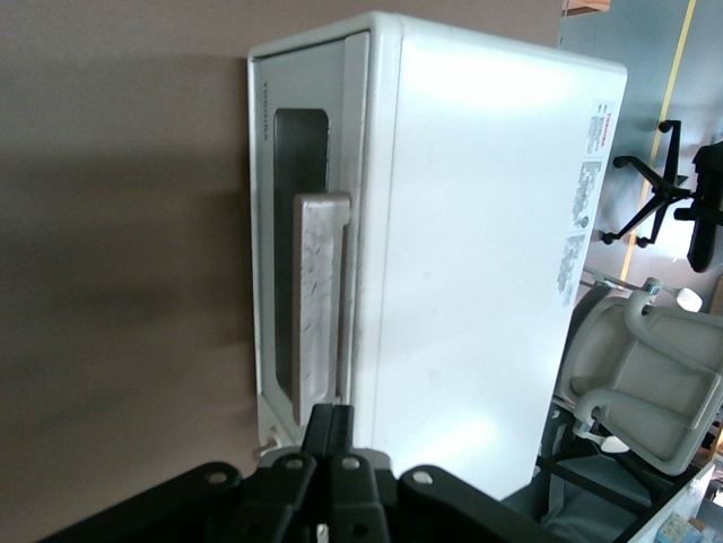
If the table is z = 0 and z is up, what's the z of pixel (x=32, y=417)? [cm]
Its height is 0.0 centimetres.
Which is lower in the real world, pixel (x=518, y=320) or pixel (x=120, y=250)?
It's pixel (x=120, y=250).
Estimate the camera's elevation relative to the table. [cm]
It's 38.0 centimetres up.
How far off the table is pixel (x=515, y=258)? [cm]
Its height is 21.0 centimetres.
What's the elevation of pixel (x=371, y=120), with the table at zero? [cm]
It's 20.3 centimetres up.
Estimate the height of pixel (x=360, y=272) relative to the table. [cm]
It's 20.3 centimetres up.
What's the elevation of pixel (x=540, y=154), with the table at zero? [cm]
It's 20.9 centimetres up.
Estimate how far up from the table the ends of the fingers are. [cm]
The drop is 27.1 centimetres.
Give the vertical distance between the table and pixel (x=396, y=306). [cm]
It's 20.7 centimetres up.
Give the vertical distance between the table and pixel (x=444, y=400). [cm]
It's 20.9 centimetres up.
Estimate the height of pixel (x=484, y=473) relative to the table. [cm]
It's 21.1 centimetres up.
